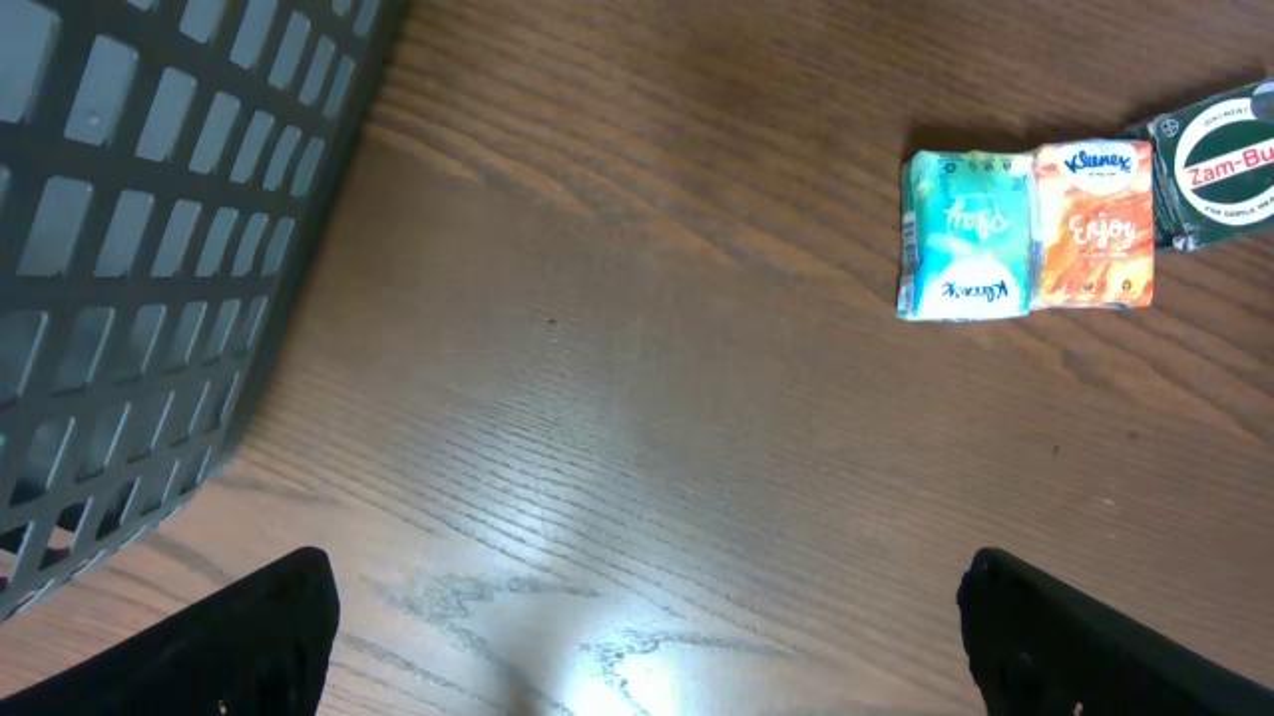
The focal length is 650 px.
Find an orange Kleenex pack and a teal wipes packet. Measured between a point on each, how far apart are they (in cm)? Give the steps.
Orange Kleenex pack: at (1095, 176), depth ≈ 28.0 cm
Teal wipes packet: at (966, 189), depth ≈ 28.2 cm
Offset across the image ≈ 5.7 cm
Depth offset = 28.2 − 28.0 = 0.2 cm
Straight-line distance = √(offset across the image² + depth offset²) = √(5.7² + 0.2²) = 5.7 cm
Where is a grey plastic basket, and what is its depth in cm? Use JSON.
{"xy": [184, 102], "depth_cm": 18.4}
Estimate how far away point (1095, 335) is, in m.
0.316
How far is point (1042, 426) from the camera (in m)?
0.321
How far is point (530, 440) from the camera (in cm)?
33.2
